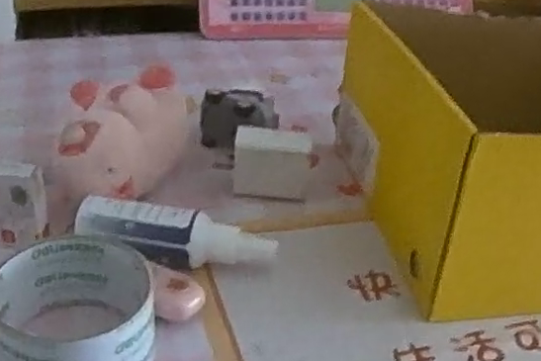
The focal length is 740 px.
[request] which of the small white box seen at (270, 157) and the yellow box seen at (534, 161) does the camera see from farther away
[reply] The small white box.
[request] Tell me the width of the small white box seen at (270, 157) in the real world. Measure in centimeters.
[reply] About 5.0 cm.
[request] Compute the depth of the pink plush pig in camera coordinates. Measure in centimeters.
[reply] About 44.1 cm.
